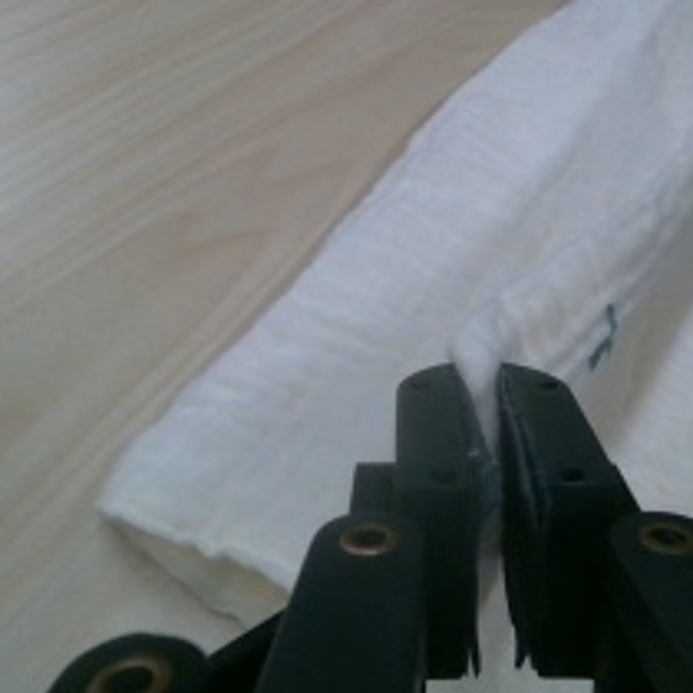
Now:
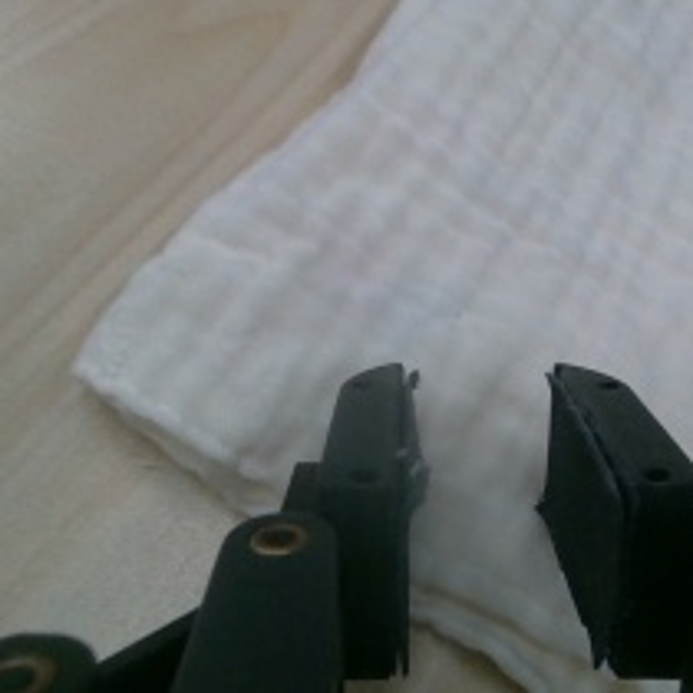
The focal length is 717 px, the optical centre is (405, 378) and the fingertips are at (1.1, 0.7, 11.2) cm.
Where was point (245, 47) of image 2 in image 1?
[232, 259]
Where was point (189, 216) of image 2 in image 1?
[184, 387]
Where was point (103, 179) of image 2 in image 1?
[124, 361]
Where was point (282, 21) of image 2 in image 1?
[260, 238]
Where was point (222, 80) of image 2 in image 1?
[214, 283]
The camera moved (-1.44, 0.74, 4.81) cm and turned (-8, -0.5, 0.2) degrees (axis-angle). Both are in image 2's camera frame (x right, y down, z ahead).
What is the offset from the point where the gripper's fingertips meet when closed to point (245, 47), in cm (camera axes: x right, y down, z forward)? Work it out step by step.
Match in image 1: (232, 259)
Lens distortion: small
With the camera's turn undone = (232, 259) rotated by (8, 0.5, -0.2) degrees = (232, 154)
Shift in y = 154 − 47 = 107 px
Pixels from centre = 154 − 378 = -224 px
Depth = (focal length × move down − pixels from centre × move ahead) ÷ shift = (717 × 0.74 − (-224) × 4.81) ÷ 107 = (530.58 − (-1077.44)) ÷ 107 = 1608.02 ÷ 107 = 15.0 cm
Right of the camera = (x − centre x) × depth ÷ focal length = (245 − 405) × 15.0 ÷ 717 = -3.3 cm
Down from the camera = (y − centre y) × depth ÷ focal length = (47 − 378) × 15.0 ÷ 717 = -6.9 cm
Offset = (right, down, depth) − fingertips = (-3.3, -6.9, 15.0) − (1.1, 0.7, 11.2) = (-4.4, -7.6, 3.8) cm
Between the fingers? no
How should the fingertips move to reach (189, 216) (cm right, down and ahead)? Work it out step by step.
Match in image 1: (184, 387)
Lens distortion: small
With the camera's turn undone = (184, 387) rotated by (8, 0.5, -0.2) degrees = (189, 287)
Shift in y = 287 − 216 = 71 px
Pixels from centre = 287 − 378 = -91 px
Depth = (focal length × move down − pixels from centre × move ahead) ÷ shift = (717 × 0.74 − (-91) × 4.81) ÷ 71 = (530.58 − (-437.71)) ÷ 71 = 968.29 ÷ 71 = 13.6 cm
Right of the camera = (x − centre x) × depth ÷ focal length = (189 − 405) × 13.6 ÷ 717 = -4.1 cm
Down from the camera = (y − centre y) × depth ÷ focal length = (216 − 378) × 13.6 ÷ 717 = -3.1 cm
Offset = (right, down, depth) − fingertips = (-4.1, -3.1, 13.6) − (1.1, 0.7, 11.2) = (-5.2, -3.8, 2.4) cm
Between the fingers? no
